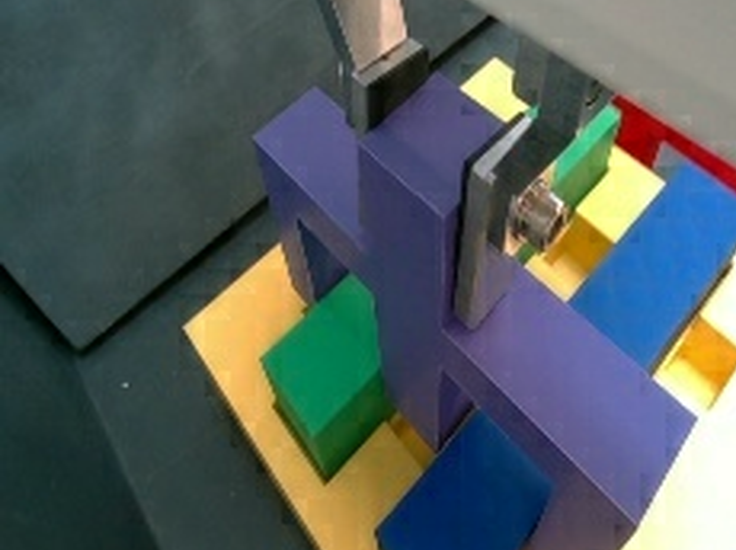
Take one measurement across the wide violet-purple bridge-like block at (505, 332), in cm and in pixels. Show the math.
Physical span ≈ 15.5 cm
Edges: (304, 99), (649, 498)
Span in the image = sqrt((649 - 304)^2 + (498 - 99)^2) = 527 px
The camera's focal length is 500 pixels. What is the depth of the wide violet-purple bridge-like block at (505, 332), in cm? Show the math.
Depth = focal length * physical span / span in the image = 500 * 15.5 / 527 = 14.7 cm
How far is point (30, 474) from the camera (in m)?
0.211
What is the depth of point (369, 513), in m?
0.205
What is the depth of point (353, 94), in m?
0.129
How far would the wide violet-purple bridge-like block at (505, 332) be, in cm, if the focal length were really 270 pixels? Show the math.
Depth = focal length * physical span / span in the image = 270 * 15.5 / 527 = 7.9 cm
